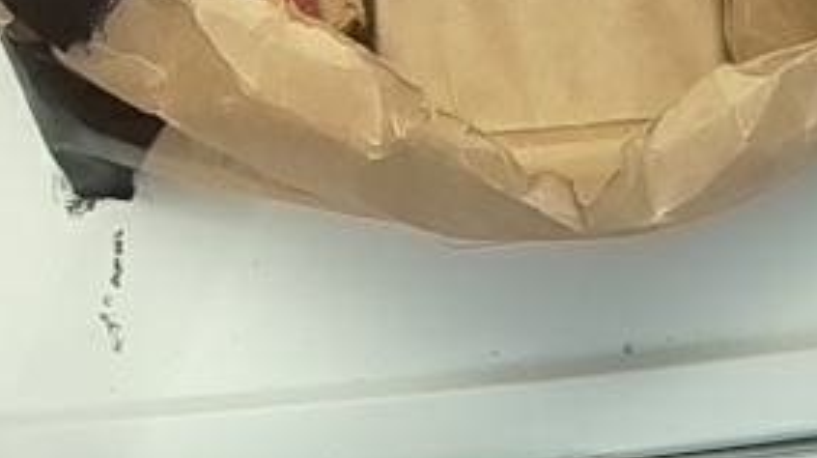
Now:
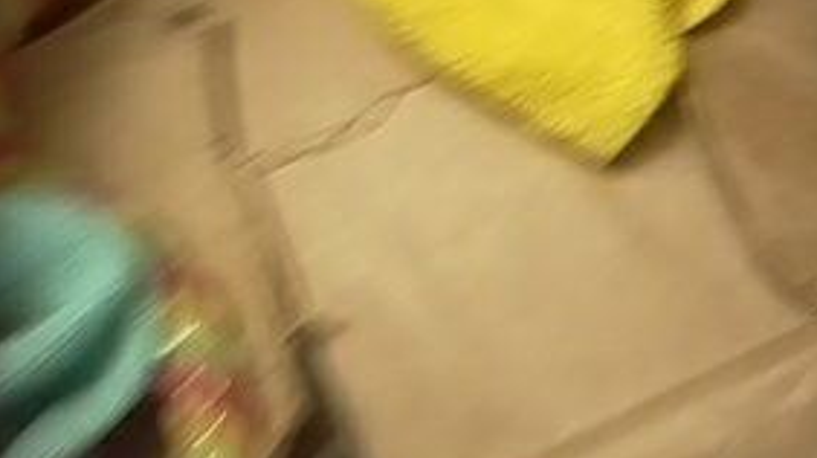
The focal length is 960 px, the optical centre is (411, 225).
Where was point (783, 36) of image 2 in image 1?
out of view
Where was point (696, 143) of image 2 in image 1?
out of view
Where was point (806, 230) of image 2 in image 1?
[766, 45]
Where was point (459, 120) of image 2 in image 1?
out of view
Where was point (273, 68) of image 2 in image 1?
out of view
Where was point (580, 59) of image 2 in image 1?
out of view
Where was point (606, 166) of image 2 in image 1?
out of view
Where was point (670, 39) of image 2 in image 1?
out of view
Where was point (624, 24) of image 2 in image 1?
out of view
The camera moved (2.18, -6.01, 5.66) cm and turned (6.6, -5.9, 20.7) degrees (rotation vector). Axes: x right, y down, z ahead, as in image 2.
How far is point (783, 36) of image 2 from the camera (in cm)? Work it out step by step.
In image 1: out of view, so can't triangulate
Depth ≈ 22.2 cm
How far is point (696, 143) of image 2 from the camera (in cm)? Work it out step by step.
In image 1: out of view, so can't triangulate
Depth ≈ 22.0 cm
